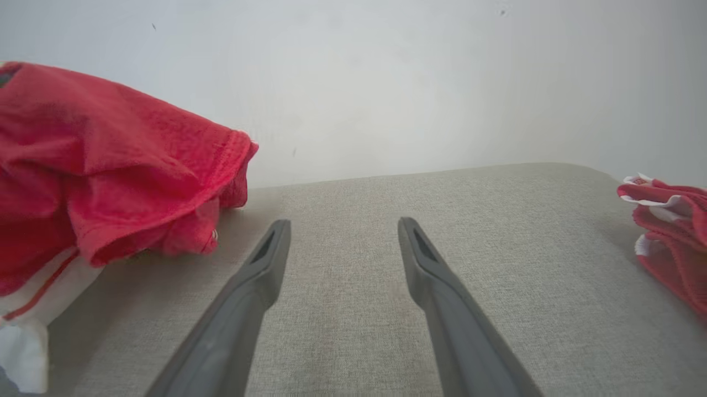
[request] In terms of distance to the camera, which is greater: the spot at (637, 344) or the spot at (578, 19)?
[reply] The spot at (578, 19)
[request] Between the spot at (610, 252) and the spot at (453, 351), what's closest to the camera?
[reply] The spot at (453, 351)
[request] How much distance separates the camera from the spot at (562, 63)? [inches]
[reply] Roughly 18.0 inches
